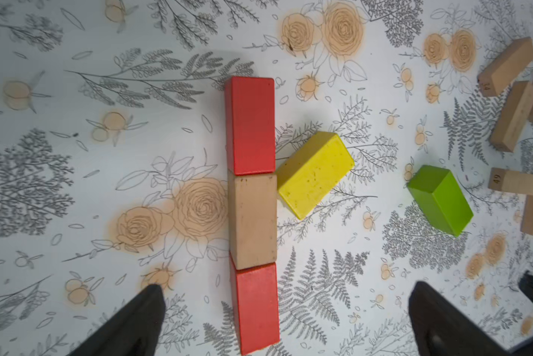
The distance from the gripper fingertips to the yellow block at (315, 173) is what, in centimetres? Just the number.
9.6
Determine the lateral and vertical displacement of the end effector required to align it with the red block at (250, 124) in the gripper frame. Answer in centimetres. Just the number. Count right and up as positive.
[-2.1, 2.9]
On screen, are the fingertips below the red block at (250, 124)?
yes
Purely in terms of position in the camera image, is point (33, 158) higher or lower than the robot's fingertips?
higher
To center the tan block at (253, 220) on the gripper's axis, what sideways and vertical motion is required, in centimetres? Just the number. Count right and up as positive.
[-2.0, -2.6]
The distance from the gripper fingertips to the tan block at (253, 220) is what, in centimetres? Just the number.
7.6
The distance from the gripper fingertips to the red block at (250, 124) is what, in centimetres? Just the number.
9.6
